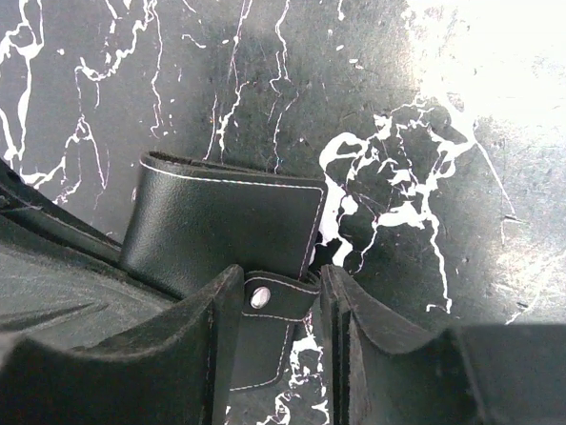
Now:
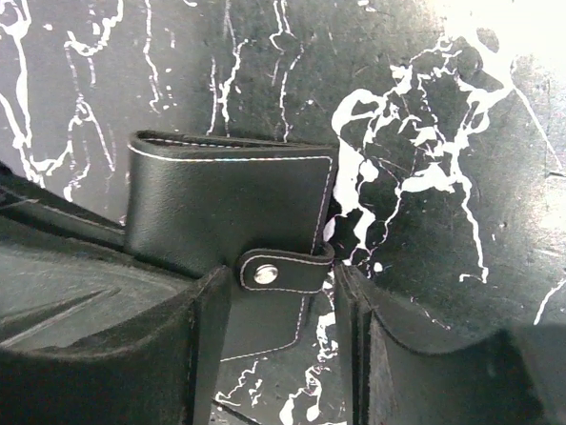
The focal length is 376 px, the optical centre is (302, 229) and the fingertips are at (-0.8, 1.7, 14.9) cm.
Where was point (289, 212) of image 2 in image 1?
[282, 238]
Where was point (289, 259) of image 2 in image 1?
[282, 283]
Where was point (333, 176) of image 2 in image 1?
[322, 207]
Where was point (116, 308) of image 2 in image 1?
[101, 324]
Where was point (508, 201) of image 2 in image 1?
[470, 239]
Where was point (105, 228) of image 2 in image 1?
[101, 242]
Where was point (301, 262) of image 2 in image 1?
[292, 287]
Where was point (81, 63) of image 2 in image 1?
[88, 86]
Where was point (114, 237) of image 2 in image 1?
[110, 252]
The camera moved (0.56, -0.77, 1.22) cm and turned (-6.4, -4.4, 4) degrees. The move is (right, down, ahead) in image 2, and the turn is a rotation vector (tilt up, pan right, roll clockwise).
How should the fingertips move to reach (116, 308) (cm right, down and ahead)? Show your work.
In image 1: (101, 324)
Lens distortion: small
Corrected for the turn = (101, 324) rotated by (6.4, 4.4, -4) degrees = (146, 290)
Shift in x = 146 − 116 = 30 px
Pixels from centre = 146 − 302 = -156 px
Depth = (focal length × move right − pixels from centre × move ahead) ÷ shift = (376 × 0.56 − (-156) × 1.22) ÷ 30 = (210.56 − (-190.32)) ÷ 30 = 400.88 ÷ 30 = 13.4 cm
Right of the camera = (x − centre x) × depth ÷ focal length = (116 − 302) × 13.4 ÷ 376 = -6.6 cm
Down from the camera = (y − centre y) × depth ÷ focal length = (308 − 229) × 13.4 ÷ 376 = 2.8 cm
From the fingertips = (right, down, depth) − fingertips = (-6.6, 2.8, 13.4) − (-0.8, 1.7, 14.9) = (-5.8, 1.1, -1.5) cm
If I closed now, would that point be between the fingertips? no
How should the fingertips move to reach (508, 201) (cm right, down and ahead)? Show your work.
In image 1: (470, 239)
Lens distortion: small
Corrected for the turn = (470, 239) rotated by (6.4, 4.4, -4) degrees = (506, 183)
Shift in y = 183 − 201 = -18 px
Pixels from centre = 183 − 229 = -46 px
Depth = (focal length × move down − pixels from centre × move ahead) ÷ shift = (376 × (-0.77) − (-46) × 1.22) ÷ (-18) = (-289.52 − (-56.12)) ÷ (-18) = -233.4 ÷ (-18) = 13.0 cm
Right of the camera = (x − centre x) × depth ÷ focal length = (508 − 302) × 13.0 ÷ 376 = 7.1 cm
Down from the camera = (y − centre y) × depth ÷ focal length = (201 − 229) × 13.0 ÷ 376 = -1.0 cm
From the fingertips = (right, down, depth) − fingertips = (7.1, -1.0, 13.0) − (-0.8, 1.7, 14.9) = (7.9, -2.7, -1.9) cm
If I closed now, would that point be between the fingertips? no
